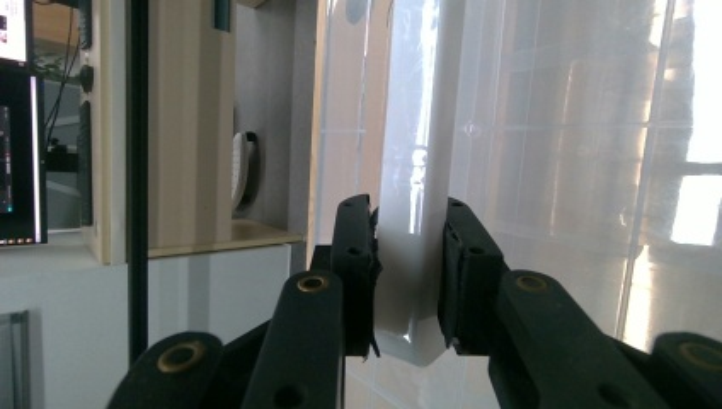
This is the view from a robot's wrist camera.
[request] Need depth of the plastic box at <545, 171> from the camera. Measure in meters. Reply in plain English.
[reply] 0.266 metres from the camera.
[request] camera to the spot at pixel <525, 33> distance pls
Measure in meters. Reply in plain English.
[reply] I'd say 0.272 metres.
[request] How much distance separates the camera from the spot at pixel <179, 72> (meters)? Reply in plain English.
[reply] It's roughly 1.260 metres from the lens.
[request] Has the spot at pixel <67, 357> got more than 0.7 metres of space between it and the camera? Write 1 for yes and 0 for no.
[reply] 1
[request] Estimate the distance between the camera and the spot at pixel <191, 237>. Measure in meters. Reply in plain English.
[reply] 1.327 metres.
